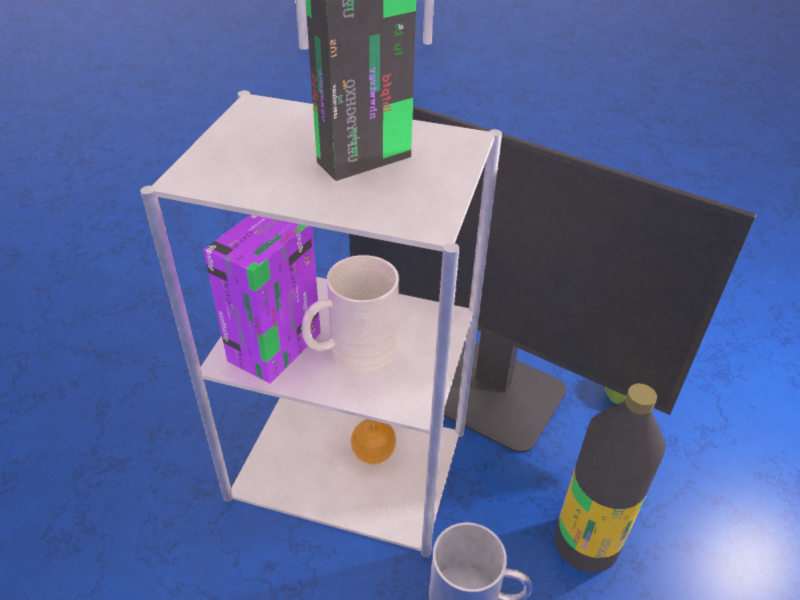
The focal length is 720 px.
Straight-line distance, the monitor @ (x=575, y=283) to the mug @ (x=359, y=320): 0.315 metres.
Looking through the camera, the box @ (x=263, y=292) is about 0.749 metres away.
The real-world distance between the spot at (x=336, y=149) and the spot at (x=633, y=31) is approximately 1.974 metres.
The spot at (x=349, y=81) has a depth from the camera of 0.628 metres.
